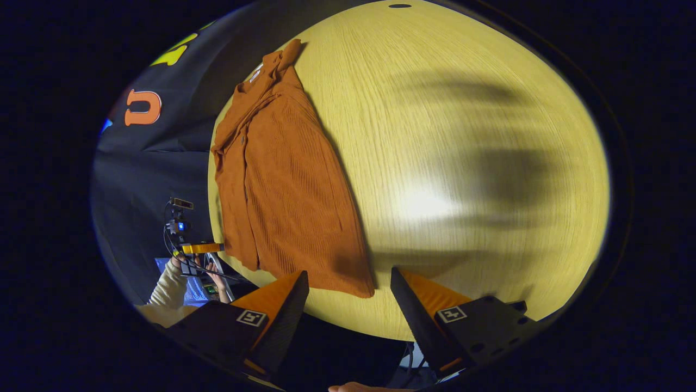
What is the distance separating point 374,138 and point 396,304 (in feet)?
0.610

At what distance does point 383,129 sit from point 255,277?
431 mm

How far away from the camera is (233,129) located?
315mm

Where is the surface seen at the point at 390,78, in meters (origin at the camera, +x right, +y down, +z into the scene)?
(0.041, -0.137, 0.129)

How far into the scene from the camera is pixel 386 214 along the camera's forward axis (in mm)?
147

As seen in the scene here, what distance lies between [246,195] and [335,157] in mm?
213

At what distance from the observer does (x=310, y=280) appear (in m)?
0.199

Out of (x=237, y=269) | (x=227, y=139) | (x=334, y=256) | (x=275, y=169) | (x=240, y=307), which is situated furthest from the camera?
(x=237, y=269)

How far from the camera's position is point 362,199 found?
0.160 metres

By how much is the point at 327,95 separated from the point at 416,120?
121 millimetres

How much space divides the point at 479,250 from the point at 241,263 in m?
0.518

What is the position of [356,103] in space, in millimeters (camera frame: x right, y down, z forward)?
(8, -114, 155)

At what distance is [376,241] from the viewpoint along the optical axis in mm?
154

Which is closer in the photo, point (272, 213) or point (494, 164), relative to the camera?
point (494, 164)

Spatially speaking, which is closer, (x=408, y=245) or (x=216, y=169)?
(x=408, y=245)

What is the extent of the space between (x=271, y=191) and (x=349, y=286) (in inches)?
7.12

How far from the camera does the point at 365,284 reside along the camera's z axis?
0.501 ft

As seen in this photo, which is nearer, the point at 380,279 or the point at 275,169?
the point at 380,279

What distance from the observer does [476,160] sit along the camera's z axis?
0.100 metres

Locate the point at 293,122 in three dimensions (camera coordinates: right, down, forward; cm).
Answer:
(-7.4, -11.9, 20.4)

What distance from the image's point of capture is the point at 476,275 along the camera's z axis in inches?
3.97

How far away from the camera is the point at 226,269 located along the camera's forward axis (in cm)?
65.1

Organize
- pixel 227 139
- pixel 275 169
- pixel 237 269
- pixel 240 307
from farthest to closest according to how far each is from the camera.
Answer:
pixel 237 269, pixel 227 139, pixel 275 169, pixel 240 307
